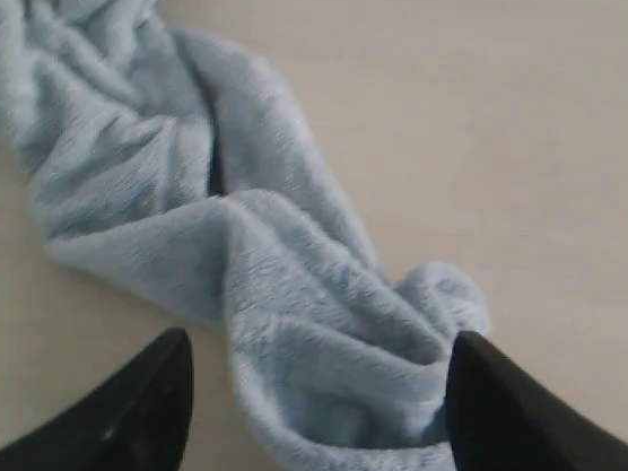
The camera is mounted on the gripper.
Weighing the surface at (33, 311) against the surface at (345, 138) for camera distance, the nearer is the surface at (33, 311).
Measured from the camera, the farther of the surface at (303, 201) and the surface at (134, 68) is the surface at (134, 68).
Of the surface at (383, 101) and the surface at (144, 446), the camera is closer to the surface at (144, 446).
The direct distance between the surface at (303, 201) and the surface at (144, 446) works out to 248 millimetres.
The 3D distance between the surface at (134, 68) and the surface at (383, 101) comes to 175 millimetres.
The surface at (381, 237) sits 362 millimetres from the camera.
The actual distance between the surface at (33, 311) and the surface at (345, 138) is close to 220 millimetres.
